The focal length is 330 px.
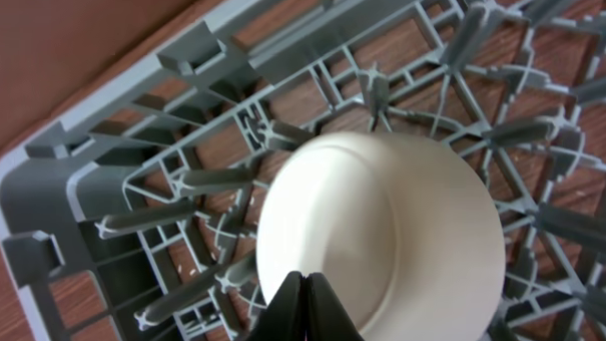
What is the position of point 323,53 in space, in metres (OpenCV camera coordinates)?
(0.013, -0.078, 0.215)

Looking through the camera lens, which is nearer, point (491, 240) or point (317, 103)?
point (491, 240)

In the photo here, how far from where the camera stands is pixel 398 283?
10.8 centimetres

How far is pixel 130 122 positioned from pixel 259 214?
109 mm

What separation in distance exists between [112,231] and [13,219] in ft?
0.22

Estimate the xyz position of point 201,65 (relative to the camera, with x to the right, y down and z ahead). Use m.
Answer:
(-0.055, -0.057, 0.175)

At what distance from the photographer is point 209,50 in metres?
0.17

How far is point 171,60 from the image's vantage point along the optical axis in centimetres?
16.3

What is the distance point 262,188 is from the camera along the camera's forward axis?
0.25 m

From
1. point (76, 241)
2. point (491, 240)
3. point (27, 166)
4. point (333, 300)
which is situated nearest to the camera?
point (333, 300)

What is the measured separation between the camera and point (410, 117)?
0.700 feet

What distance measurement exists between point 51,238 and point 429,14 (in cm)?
28.0

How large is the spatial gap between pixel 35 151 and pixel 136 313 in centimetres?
12.4

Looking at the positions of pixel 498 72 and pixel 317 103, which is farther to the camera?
pixel 317 103

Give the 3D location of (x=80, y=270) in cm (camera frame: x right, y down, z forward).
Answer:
(-14.1, 6.3, 20.5)

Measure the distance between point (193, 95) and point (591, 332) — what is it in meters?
0.28

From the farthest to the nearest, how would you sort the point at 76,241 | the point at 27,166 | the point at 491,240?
the point at 76,241 → the point at 27,166 → the point at 491,240

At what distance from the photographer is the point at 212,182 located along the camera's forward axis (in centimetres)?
18.0

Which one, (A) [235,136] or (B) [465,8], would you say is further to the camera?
(A) [235,136]

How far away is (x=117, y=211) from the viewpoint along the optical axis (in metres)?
0.25

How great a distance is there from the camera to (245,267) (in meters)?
0.17

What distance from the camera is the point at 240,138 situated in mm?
253

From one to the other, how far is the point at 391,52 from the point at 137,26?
0.670 feet
